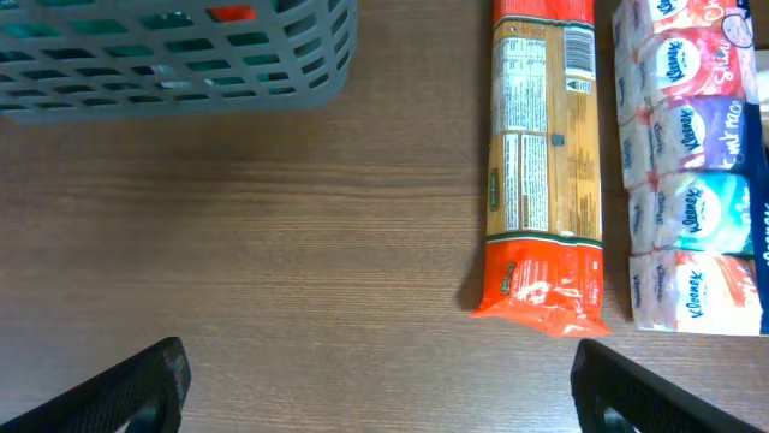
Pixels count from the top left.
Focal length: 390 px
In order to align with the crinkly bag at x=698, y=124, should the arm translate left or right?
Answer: right
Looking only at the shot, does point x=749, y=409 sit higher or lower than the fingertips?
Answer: lower
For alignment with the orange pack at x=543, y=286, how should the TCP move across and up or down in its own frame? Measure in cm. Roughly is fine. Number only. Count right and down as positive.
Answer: +11, +8
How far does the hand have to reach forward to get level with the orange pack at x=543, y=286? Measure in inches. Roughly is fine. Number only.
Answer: 6
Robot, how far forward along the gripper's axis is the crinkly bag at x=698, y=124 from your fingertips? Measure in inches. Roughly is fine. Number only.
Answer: 8
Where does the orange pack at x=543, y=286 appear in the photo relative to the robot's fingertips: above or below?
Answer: above
